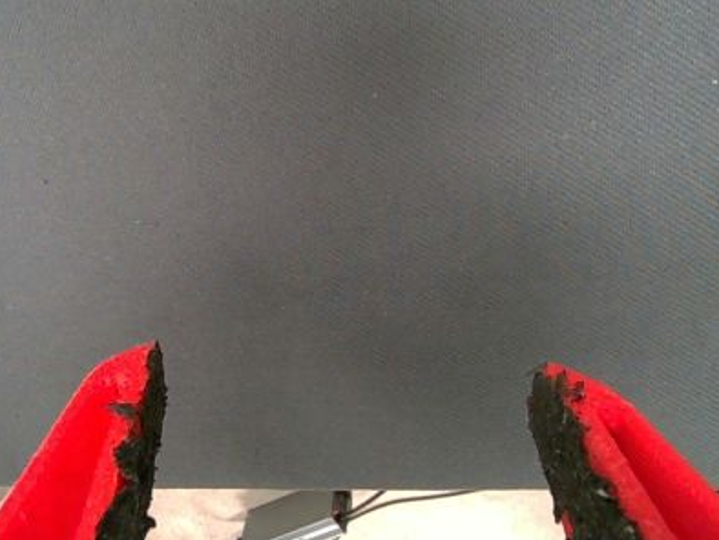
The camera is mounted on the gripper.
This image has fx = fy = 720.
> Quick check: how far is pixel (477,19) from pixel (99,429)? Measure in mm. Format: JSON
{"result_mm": 109}
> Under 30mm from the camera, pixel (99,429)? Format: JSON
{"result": false}
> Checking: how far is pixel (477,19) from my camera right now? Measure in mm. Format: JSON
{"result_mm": 144}
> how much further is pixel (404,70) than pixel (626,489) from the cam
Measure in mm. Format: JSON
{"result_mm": 72}
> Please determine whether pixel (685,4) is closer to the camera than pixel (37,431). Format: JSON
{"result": true}
